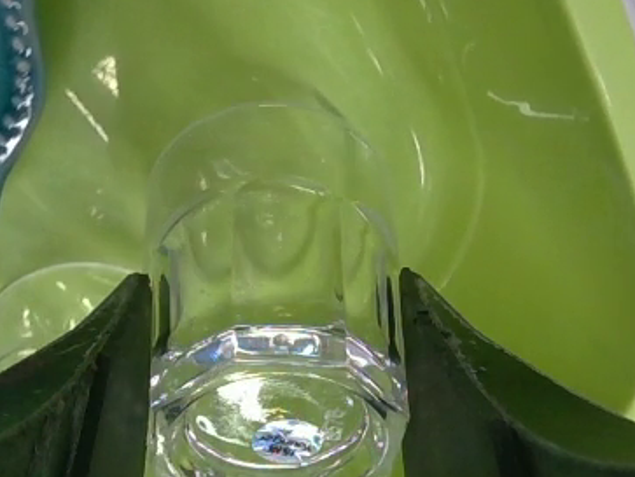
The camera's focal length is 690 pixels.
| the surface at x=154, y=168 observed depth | 177 millimetres |
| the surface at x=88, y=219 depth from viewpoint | 184 millimetres |
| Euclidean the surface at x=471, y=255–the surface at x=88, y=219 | 104 millimetres |
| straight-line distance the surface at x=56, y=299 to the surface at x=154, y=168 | 51 millimetres |
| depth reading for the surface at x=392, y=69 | 171 millimetres |
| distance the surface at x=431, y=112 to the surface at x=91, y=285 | 106 millimetres |
